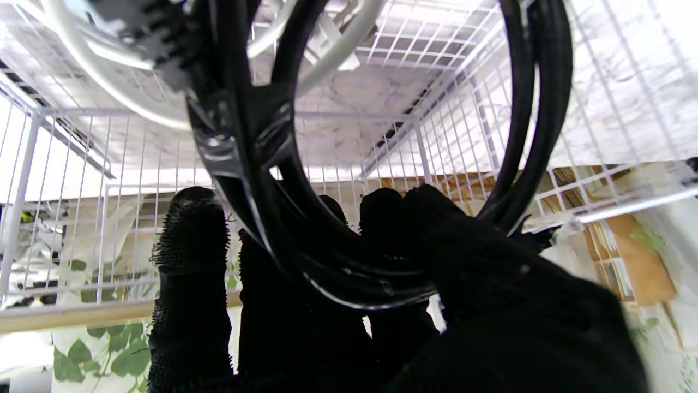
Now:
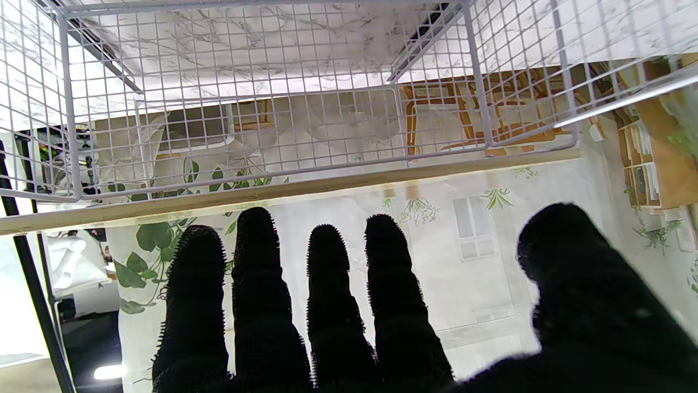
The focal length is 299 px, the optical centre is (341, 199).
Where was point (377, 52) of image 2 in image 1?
[347, 154]
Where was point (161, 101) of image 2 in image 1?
[136, 186]
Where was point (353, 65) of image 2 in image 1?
[324, 163]
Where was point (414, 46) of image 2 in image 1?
[381, 150]
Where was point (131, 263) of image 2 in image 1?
[73, 352]
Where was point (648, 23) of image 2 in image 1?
[586, 139]
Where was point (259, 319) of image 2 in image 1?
on the gripper
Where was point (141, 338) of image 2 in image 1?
out of view
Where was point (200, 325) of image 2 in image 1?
on the gripper
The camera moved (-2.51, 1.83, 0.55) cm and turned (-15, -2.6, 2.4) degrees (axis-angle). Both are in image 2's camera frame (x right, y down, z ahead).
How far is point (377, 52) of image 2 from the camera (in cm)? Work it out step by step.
Match in image 1: (347, 154)
Lens distortion: small
With the camera's turn undone = (347, 154) rotated by (15, 2.6, -2.4) degrees = (358, 68)
Disparity in x = 358 - 377 = -19 px
Pixels from centre = 358 - 341 = 17 px
Depth = (focal length * move right - pixels from centre * move ahead) / disparity = (299 * (-2.51) - 17 * 0.55) / (-19) = (-750.49 - 9.35) / (-19) = -759.84 / (-19) = 40.0 cm
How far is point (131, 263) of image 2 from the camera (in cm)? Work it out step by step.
Match in image 1: (73, 352)
Lens distortion: small
With the camera's turn undone = (73, 352) rotated by (15, 2.6, -2.4) degrees = (123, 269)
Disparity in x = 123 - 131 = -8 px, too small to triangulate
Depth: about 65.2 cm
